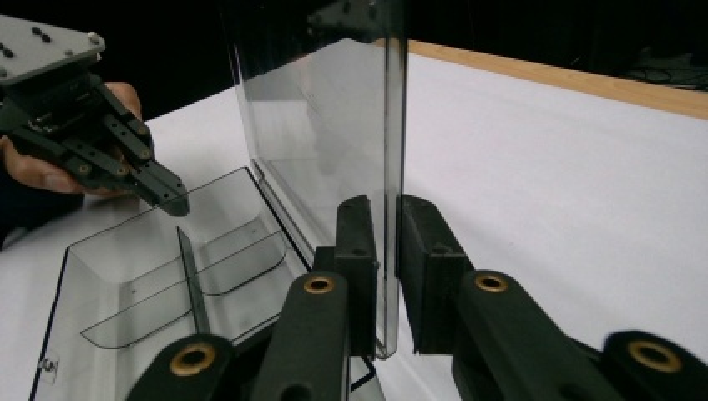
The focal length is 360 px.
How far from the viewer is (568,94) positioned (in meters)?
0.33

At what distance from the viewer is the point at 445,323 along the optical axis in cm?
7.7

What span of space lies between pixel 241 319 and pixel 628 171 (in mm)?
262

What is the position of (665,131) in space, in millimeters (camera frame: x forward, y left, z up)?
(260, -225, 50)

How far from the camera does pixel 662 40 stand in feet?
4.76

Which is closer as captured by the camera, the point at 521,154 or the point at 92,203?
the point at 521,154

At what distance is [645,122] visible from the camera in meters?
0.27

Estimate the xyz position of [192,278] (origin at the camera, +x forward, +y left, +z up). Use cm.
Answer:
(20.8, 9.2, -4.5)

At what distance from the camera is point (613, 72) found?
4.695 ft

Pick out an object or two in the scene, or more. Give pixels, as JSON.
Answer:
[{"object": "lid", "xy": [334, 126]}]

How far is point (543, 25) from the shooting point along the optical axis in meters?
1.30

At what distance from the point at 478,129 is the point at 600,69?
1.40 meters

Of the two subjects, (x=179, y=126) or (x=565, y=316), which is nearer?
(x=565, y=316)

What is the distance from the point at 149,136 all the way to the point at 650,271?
1.066 feet

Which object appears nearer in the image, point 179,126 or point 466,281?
point 466,281

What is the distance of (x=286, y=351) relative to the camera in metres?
0.05

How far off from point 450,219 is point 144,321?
19.5cm

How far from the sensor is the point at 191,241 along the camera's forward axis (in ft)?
0.86
